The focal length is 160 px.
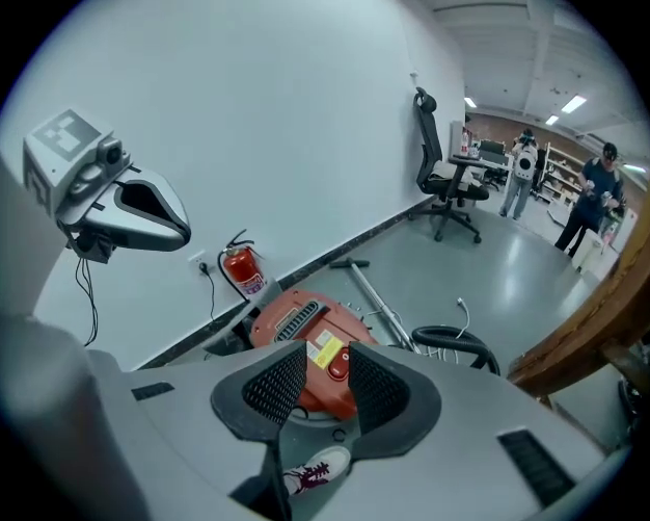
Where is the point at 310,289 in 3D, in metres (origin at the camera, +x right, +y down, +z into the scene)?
(-0.085, 0.176, 0.939)

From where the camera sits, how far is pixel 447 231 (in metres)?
1.20

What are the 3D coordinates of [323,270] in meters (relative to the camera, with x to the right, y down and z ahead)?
(-0.010, 0.070, 1.051)

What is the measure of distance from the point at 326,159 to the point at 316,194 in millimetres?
193

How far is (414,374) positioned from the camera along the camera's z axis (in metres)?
0.06

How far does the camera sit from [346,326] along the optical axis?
299 mm

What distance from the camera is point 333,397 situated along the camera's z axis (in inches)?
8.00

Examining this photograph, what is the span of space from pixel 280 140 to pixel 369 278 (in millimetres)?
859

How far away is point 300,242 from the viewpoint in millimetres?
881

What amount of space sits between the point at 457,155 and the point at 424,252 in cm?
102.2

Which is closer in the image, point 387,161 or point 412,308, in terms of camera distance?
point 412,308

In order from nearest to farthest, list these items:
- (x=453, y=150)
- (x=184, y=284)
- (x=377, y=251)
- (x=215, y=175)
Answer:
(x=215, y=175) → (x=184, y=284) → (x=377, y=251) → (x=453, y=150)

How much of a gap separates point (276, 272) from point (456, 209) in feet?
5.67

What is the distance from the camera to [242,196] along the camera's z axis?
59.5 cm

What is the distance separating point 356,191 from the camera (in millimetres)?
949

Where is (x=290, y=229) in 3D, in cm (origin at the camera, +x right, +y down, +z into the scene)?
(-18.1, -16.3, 80.4)

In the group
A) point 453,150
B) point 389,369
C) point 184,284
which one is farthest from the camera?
point 453,150

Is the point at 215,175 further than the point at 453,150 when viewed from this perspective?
No

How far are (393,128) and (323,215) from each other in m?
0.82

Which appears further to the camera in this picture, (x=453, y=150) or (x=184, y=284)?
(x=453, y=150)

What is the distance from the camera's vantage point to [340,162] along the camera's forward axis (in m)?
0.78

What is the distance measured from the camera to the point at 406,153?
1.05 metres

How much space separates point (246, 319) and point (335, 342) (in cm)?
22.7
